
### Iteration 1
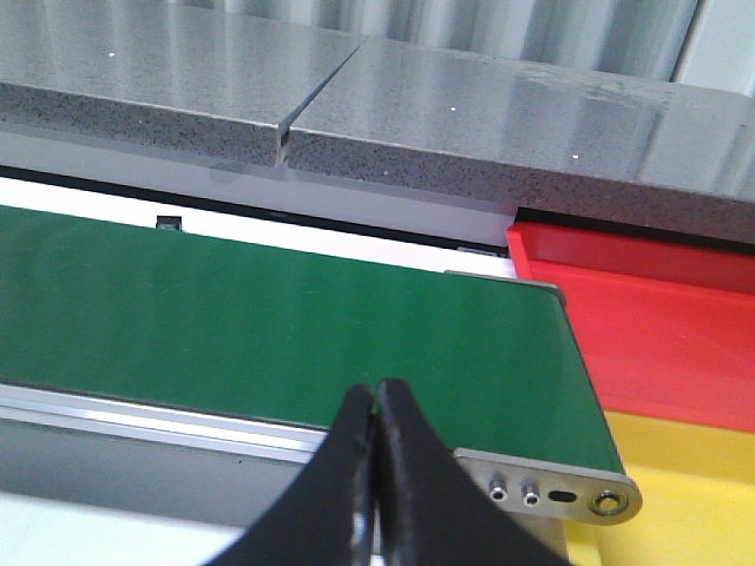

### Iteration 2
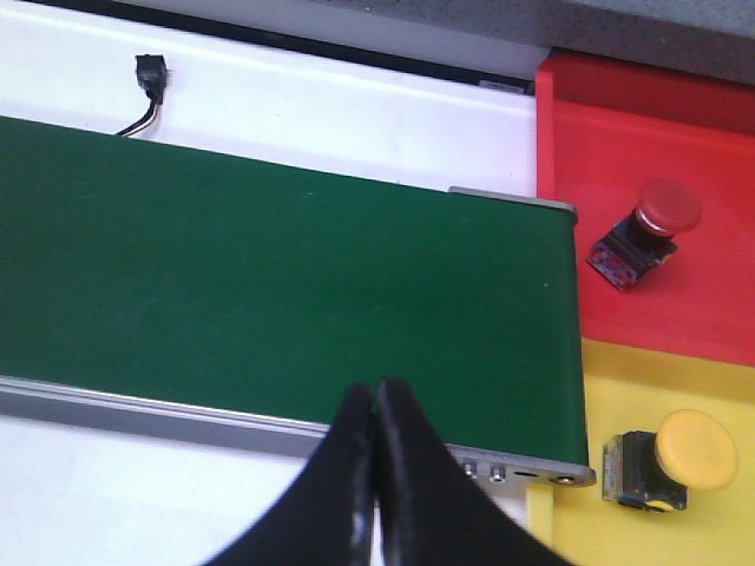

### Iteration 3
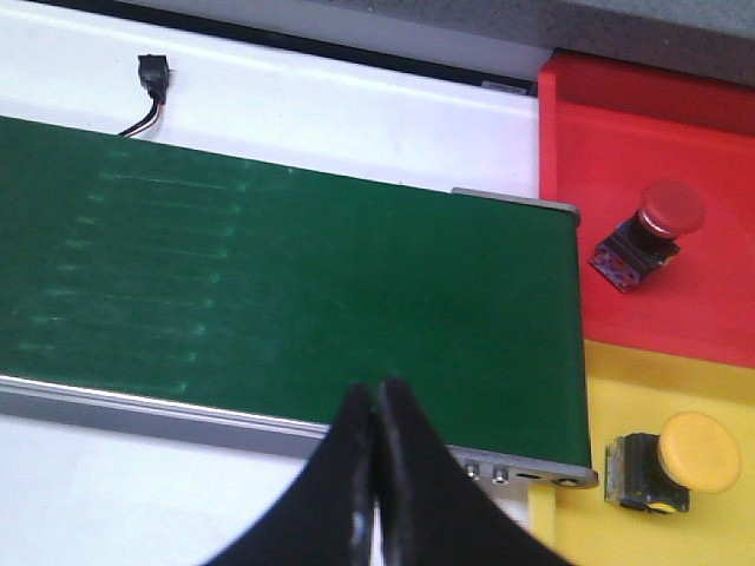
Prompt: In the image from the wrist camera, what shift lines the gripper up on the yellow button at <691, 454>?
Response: right: 5.7 inches, then down: 4.2 inches

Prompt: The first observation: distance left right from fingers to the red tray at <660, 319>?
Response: right: 9.3 inches

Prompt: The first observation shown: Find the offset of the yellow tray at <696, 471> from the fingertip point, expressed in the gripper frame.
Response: right: 7.2 inches, then down: 6.2 inches, then forward: 7.1 inches

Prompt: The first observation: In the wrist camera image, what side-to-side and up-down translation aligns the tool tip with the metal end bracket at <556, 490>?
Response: right: 2.8 inches, then down: 4.0 inches

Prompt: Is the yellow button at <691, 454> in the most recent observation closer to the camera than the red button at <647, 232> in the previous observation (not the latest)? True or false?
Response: true

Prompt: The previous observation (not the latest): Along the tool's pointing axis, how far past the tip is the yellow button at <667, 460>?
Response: 5.1 inches

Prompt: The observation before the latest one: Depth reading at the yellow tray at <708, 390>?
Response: 14.4 inches

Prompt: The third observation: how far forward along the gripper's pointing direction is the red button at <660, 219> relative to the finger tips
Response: 9.4 inches

